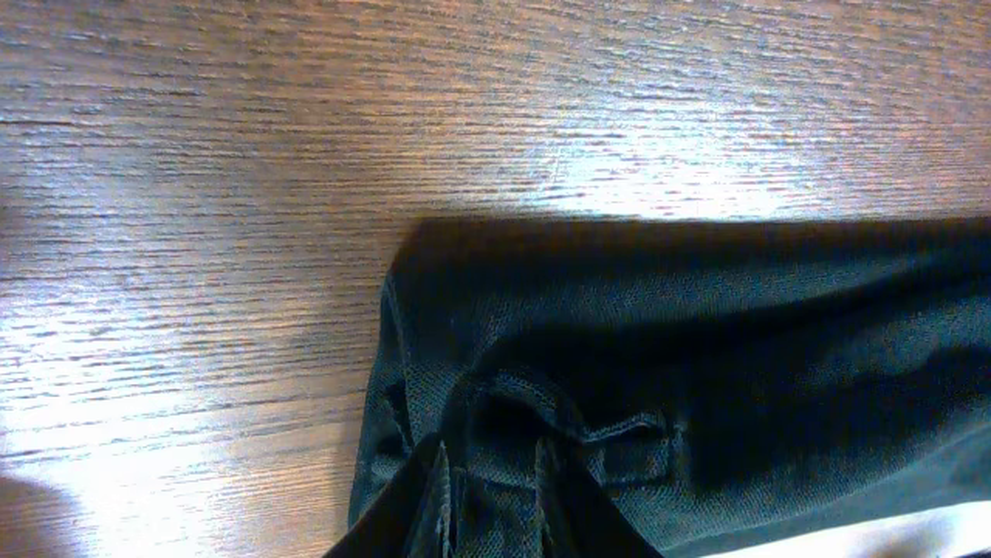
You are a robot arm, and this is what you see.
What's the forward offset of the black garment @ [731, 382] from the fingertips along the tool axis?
4.2 cm.
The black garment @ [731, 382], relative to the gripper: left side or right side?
Right.
